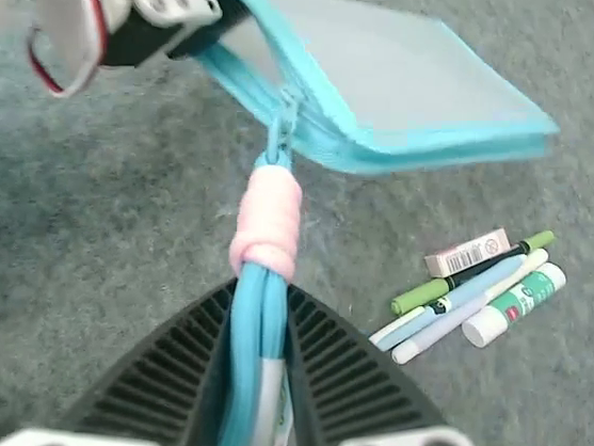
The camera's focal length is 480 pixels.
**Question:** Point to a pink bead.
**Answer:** (266, 221)

